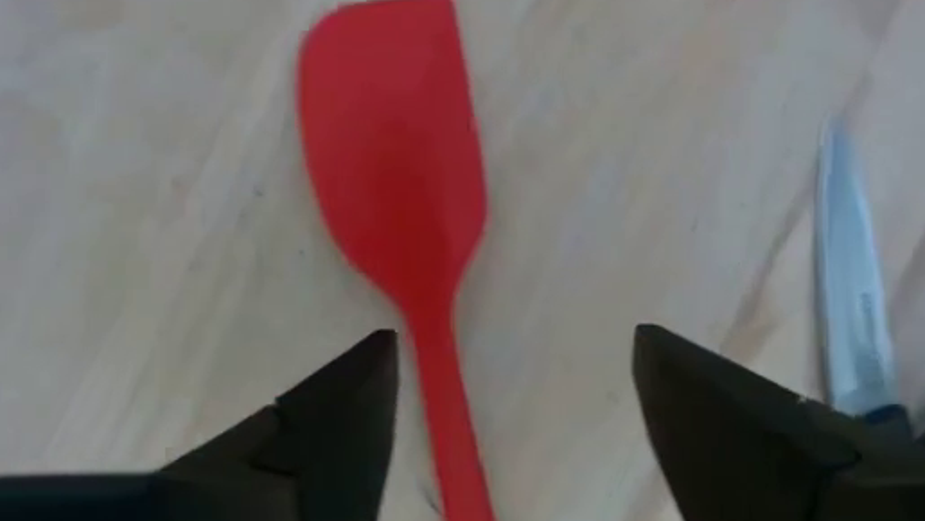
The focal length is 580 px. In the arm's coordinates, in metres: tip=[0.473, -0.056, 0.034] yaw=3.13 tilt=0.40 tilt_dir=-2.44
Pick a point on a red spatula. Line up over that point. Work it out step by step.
Red spatula: at (396, 185)
Spot straight below the gripper: (459, 312)
Error right in the picture ≈ -0.015 m
Error up in the picture ≈ 0.031 m
Picture right, in the arm's axes = (cos(yaw), sin(yaw)) = (cos(3.13), sin(3.13)) = (-1.000, 0.012)
Picture up, in the arm's axes = (-sin(yaw), cos(yaw)) = (-0.012, -1.000)
Move = error right * picture right + error up * picture up = -0.015 * (-1.000, 0.012) + 0.031 * (-0.012, -1.000) = (0.015, -0.031) m
Goal = tip + move = (0.473, -0.056) + (0.015, -0.031) = (0.488, -0.087) m
Distance to move = sqrt(0.015^2 + (-0.031)^2) = 0.034 m
Already lined up (within 0.02 m)? 0.034 >= 0.02, so no
